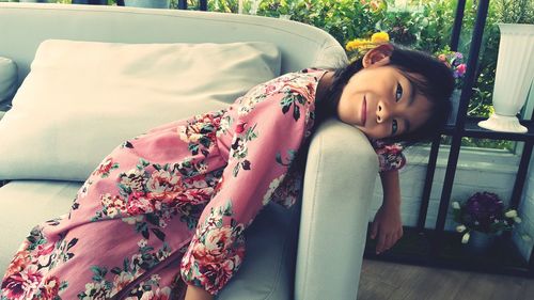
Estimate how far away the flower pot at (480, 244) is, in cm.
175.4
